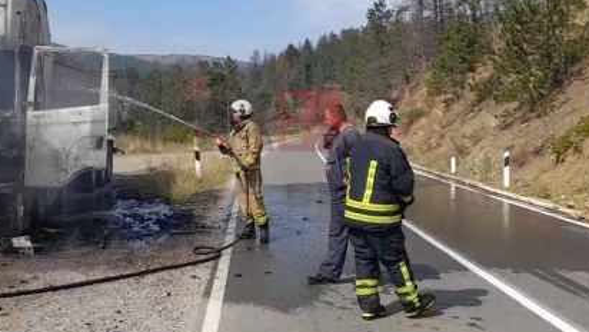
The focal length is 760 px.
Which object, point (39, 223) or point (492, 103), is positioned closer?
point (39, 223)

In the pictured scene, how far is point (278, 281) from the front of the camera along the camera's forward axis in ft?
25.9

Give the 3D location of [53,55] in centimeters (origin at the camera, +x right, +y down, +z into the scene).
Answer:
(-344, -158, 1052)

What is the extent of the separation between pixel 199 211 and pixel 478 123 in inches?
761

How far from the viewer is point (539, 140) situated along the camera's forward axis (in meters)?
22.7

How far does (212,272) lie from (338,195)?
5.31ft

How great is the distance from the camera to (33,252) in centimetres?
914

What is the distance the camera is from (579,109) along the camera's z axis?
21958 millimetres

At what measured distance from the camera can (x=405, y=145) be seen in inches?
1616

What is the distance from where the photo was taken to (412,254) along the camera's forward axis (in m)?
9.64

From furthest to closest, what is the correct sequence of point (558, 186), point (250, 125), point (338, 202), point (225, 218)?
point (558, 186)
point (225, 218)
point (250, 125)
point (338, 202)

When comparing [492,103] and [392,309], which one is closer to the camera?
[392,309]

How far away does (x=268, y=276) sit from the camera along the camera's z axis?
811 centimetres

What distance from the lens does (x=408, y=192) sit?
6335 millimetres

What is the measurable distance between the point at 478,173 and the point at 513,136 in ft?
9.85

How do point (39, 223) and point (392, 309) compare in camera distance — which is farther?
point (39, 223)

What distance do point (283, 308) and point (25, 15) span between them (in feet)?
19.4

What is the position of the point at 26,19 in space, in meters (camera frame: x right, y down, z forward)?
(-3.72, -2.03, 10.16)

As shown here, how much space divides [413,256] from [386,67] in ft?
171

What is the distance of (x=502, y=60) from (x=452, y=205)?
1019 cm

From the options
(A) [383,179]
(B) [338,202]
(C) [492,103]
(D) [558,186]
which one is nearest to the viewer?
(A) [383,179]

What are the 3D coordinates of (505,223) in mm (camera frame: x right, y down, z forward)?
(3303, 900, 12493)

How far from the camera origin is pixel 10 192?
9260mm
